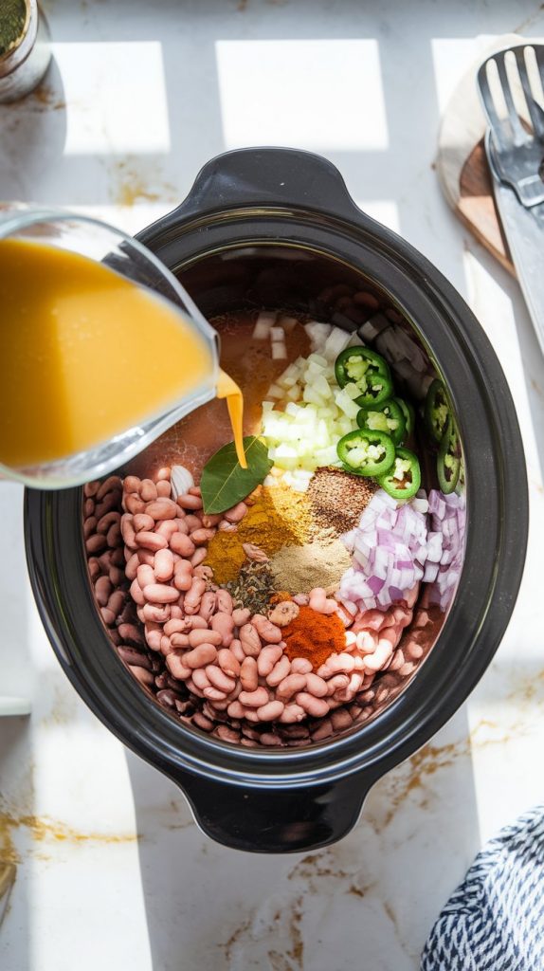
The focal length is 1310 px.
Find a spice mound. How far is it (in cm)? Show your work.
Location: (260, 531)
Edge pixels: (209, 566), (306, 499)
Size in pixels = sqrt((306 - 209)^2 + (566 - 499)^2) = 118 px
Real size: about 6.6 cm
Distance = focal length * real size / size in pixels = 1310 * 6.6 / 118 = 73.3 cm
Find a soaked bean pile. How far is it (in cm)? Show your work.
Location: (226, 637)
Edge pixels: (83, 532), (371, 716)
Size in pixels = sqrt((371 - 83)^2 + (716 - 532)^2) = 342 px
Real size: about 18.6 cm
Distance = focal length * real size / size in pixels = 1310 * 18.6 / 342 = 71.2 cm
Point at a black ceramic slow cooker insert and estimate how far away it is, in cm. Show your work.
Location: (292, 265)
Edge pixels: (273, 848), (335, 173)
Size in pixels = sqrt((335 - 273)^2 + (848 - 173)^2) = 678 px
Real size: about 34.7 cm
Distance = focal length * real size / size in pixels = 1310 * 34.7 / 678 = 67.0 cm
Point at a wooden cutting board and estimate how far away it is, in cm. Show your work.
Location: (472, 158)
Edge pixels: (482, 47), (513, 275)
Size in pixels = sqrt((513 - 482)^2 + (275 - 47)^2) = 230 px
Real size: about 14.1 cm
Distance = focal length * real size / size in pixels = 1310 * 14.1 / 230 = 80.3 cm
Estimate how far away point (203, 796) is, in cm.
65.8
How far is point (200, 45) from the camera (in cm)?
83.3
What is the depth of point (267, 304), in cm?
76.7
